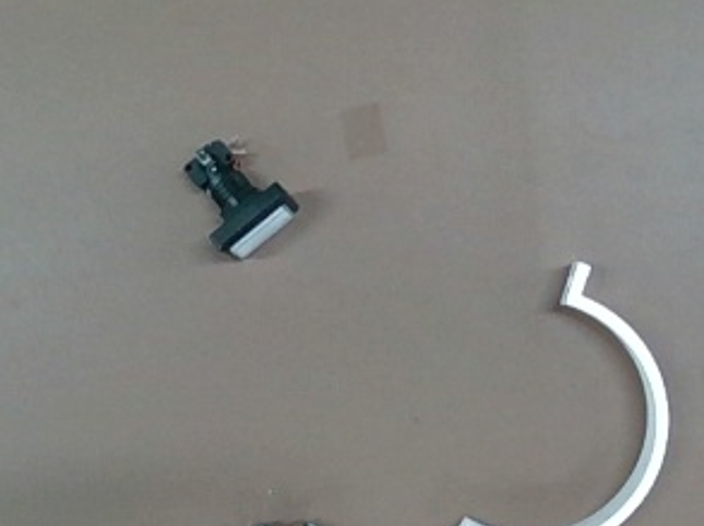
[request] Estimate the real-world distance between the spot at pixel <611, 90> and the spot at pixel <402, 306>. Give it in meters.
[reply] About 0.176 meters, straight-line.
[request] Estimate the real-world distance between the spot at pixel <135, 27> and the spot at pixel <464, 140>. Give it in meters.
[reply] About 0.206 meters, straight-line.
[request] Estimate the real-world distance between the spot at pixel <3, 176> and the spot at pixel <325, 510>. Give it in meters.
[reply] About 0.282 meters, straight-line.
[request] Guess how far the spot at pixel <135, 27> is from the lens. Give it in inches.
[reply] Somewhere near 22.8 inches.
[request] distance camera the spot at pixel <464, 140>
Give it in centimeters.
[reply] I'd say 56.3 centimeters.
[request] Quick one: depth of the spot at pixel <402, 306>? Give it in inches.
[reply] Its depth is about 22.2 inches.
